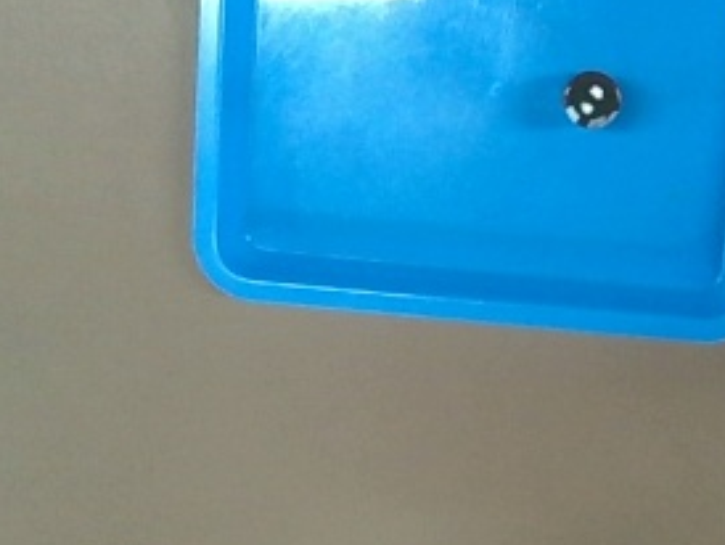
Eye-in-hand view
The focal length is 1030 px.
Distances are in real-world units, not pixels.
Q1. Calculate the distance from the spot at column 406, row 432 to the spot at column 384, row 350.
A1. Close to 5.4 centimeters.

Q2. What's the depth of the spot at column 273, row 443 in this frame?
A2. That's 65.9 centimeters.

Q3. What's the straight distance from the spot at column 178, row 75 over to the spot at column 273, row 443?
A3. 23.2 centimeters

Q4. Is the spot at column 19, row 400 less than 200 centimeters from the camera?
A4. Yes.

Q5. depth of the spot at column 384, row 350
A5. About 63.4 centimeters.

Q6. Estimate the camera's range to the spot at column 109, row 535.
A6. Depth: 69.0 centimeters.

